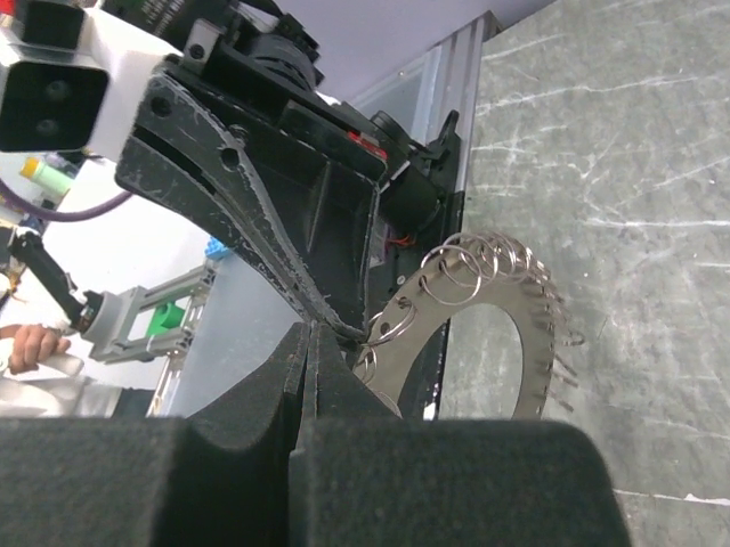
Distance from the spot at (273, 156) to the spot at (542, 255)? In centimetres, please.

28.1

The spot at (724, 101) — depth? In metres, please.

0.368

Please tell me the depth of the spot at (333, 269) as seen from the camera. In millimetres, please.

182

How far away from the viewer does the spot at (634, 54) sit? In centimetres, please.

44.5

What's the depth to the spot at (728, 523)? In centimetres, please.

26.1

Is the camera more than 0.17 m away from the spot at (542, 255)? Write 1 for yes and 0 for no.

1

